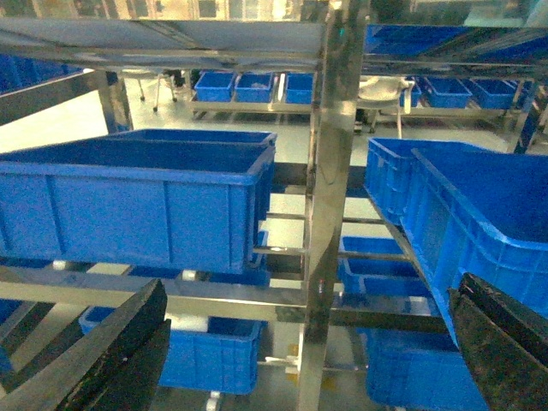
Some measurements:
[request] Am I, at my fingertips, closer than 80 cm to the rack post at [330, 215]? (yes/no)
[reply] yes
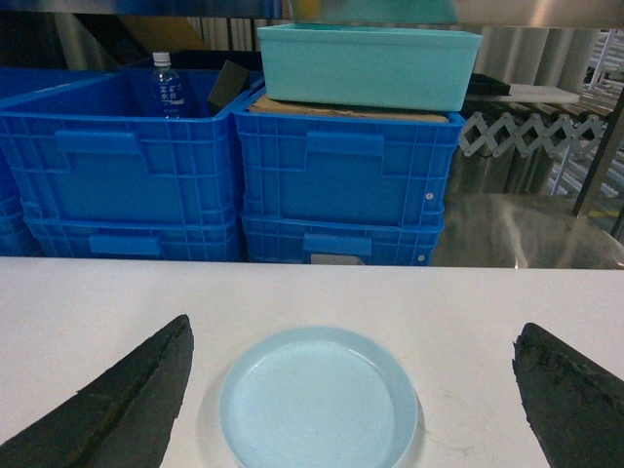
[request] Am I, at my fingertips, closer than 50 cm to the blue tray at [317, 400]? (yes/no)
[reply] yes
